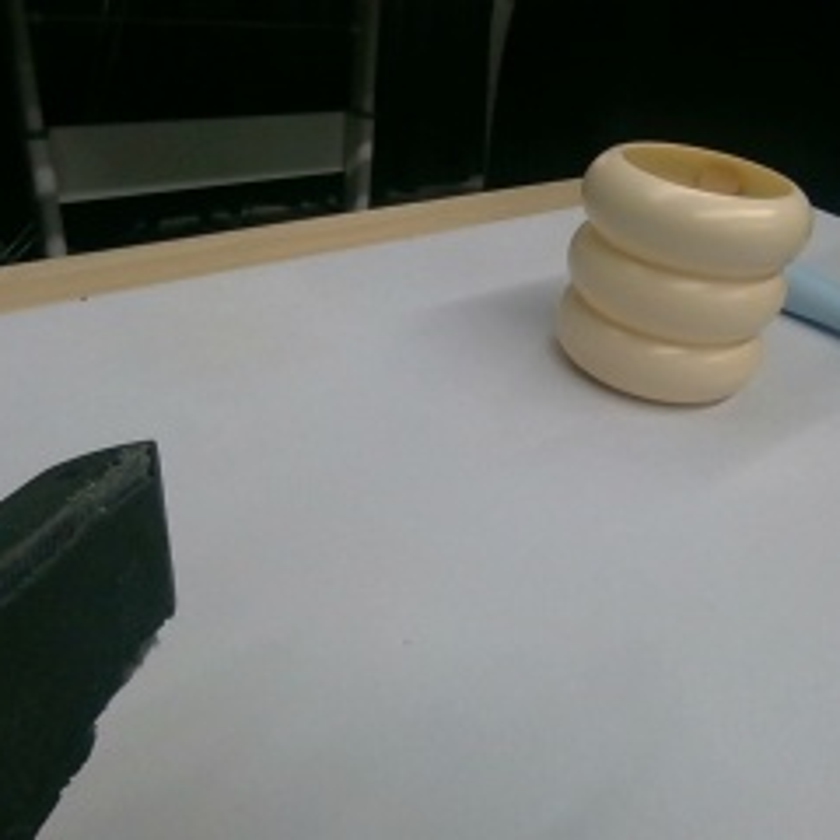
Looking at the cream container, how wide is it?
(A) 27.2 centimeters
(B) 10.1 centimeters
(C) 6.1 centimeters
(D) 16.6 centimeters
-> (B) 10.1 centimeters
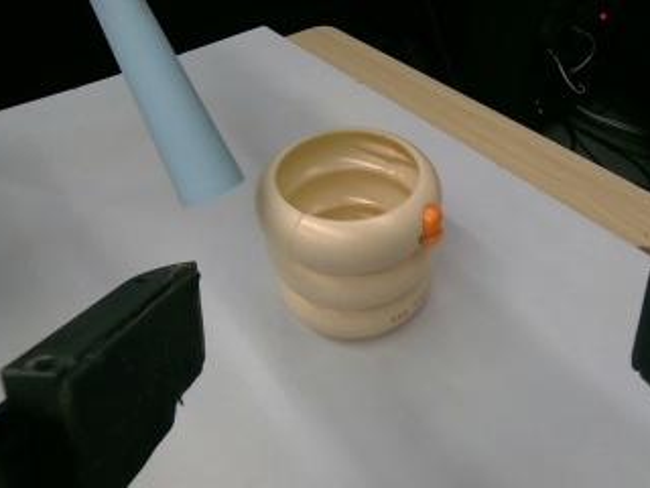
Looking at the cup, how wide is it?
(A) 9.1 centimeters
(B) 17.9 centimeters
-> (A) 9.1 centimeters
